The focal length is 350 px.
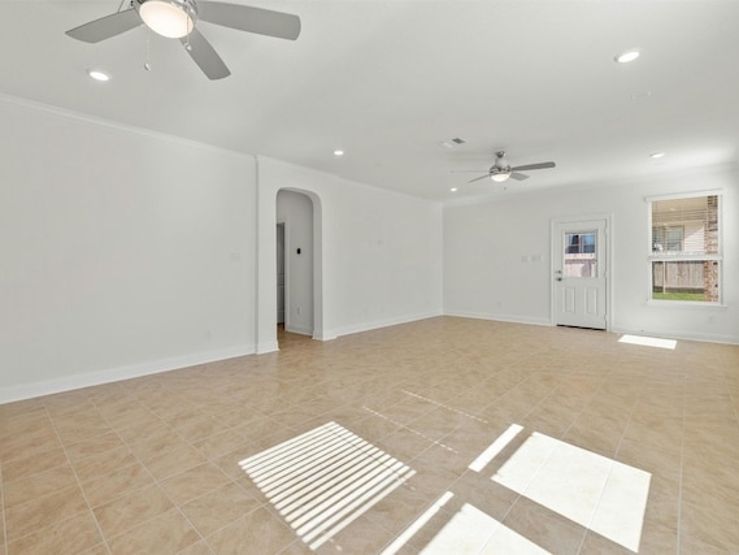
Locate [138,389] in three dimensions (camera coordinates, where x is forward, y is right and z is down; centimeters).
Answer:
(364, -246, 118)

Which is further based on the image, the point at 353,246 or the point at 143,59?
the point at 353,246

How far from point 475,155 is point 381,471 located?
4.44 m

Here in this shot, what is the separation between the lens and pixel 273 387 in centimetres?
372

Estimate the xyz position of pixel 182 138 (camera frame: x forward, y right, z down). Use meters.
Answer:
(4.39, -2.39, -1.77)

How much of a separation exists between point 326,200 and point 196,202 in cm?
221

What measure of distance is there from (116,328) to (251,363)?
1608mm

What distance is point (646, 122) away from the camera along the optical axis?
4145 millimetres

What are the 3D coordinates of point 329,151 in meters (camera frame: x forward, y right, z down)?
(4.90, -0.57, -1.76)

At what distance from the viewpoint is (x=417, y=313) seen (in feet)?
27.4

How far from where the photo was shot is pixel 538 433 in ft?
9.12

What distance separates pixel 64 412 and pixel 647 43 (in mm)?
5562

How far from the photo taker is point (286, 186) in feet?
18.1

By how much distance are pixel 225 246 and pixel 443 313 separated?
598cm

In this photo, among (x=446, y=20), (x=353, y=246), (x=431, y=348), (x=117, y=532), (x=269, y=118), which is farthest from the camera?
(x=353, y=246)

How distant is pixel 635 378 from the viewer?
411cm

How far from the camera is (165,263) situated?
4296 mm

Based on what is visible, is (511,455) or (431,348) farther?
(431,348)

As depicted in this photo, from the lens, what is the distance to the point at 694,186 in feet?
20.2

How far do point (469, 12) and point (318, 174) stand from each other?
398 centimetres

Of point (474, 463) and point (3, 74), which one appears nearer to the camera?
point (474, 463)

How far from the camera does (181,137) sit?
14.3ft

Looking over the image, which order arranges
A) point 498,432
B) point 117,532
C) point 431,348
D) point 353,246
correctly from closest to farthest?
point 117,532 → point 498,432 → point 431,348 → point 353,246
